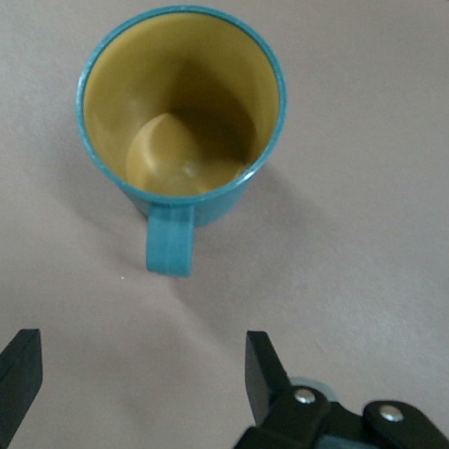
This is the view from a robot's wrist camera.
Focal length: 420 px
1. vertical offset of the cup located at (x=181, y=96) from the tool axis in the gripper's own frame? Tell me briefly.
Shift 11.6 cm up.
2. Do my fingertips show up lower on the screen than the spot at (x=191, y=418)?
No.
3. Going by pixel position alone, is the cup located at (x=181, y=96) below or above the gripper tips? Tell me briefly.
In the image, the cup located at (x=181, y=96) is above the gripper tips.
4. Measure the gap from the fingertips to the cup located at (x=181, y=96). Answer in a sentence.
The distance separating the cup located at (x=181, y=96) from the fingertips is 14.9 cm.
